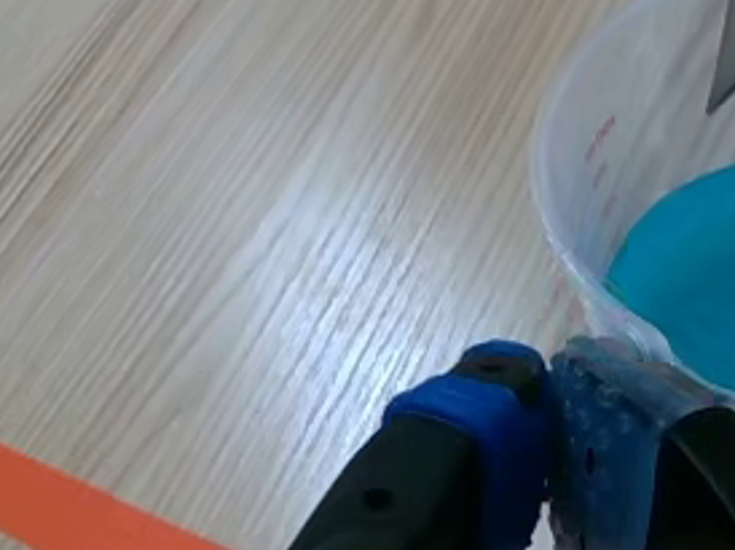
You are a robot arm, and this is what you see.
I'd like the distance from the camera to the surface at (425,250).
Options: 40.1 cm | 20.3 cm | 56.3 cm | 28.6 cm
28.6 cm
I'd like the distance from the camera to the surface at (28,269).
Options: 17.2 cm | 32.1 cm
32.1 cm
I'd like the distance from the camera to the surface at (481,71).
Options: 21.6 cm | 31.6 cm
31.6 cm
